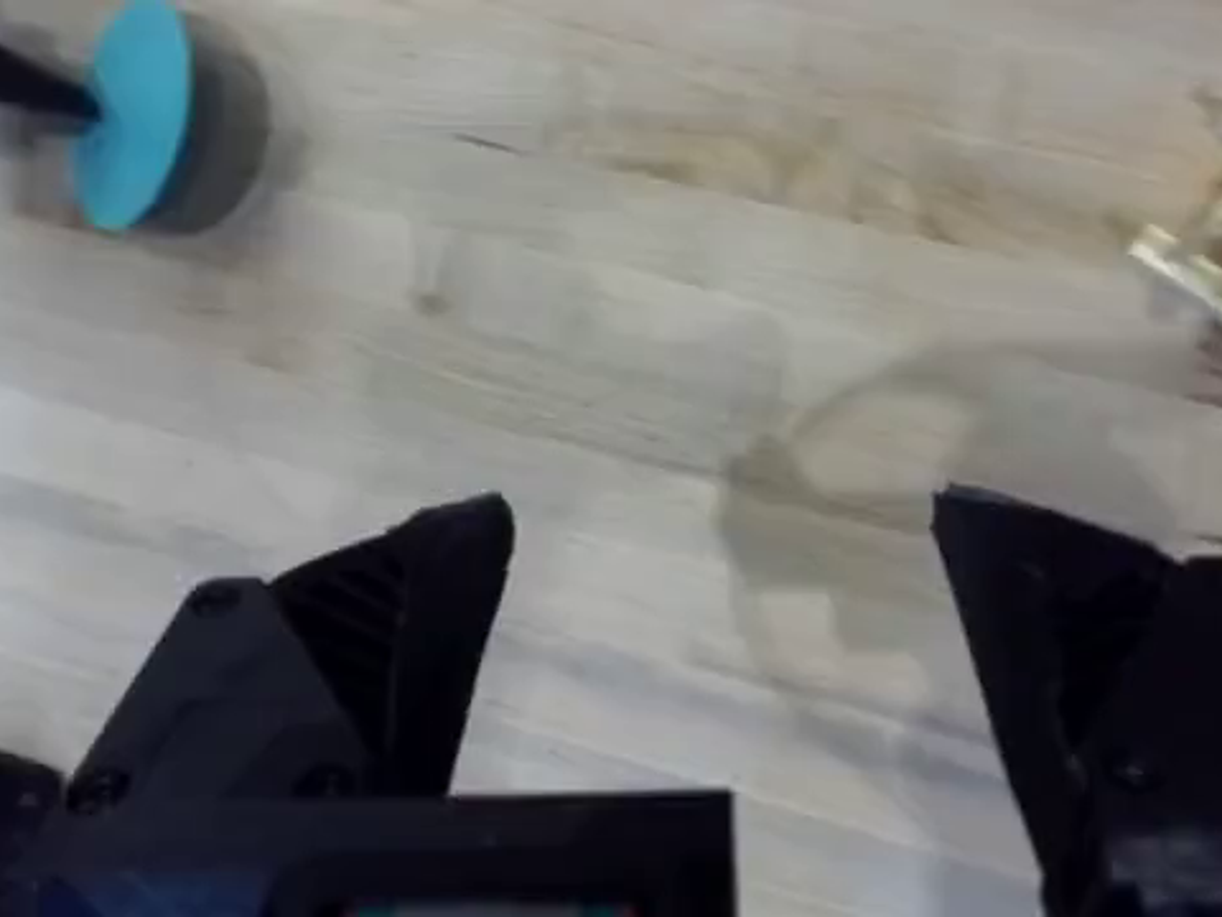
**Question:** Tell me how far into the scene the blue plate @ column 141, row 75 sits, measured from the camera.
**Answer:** 461 millimeters

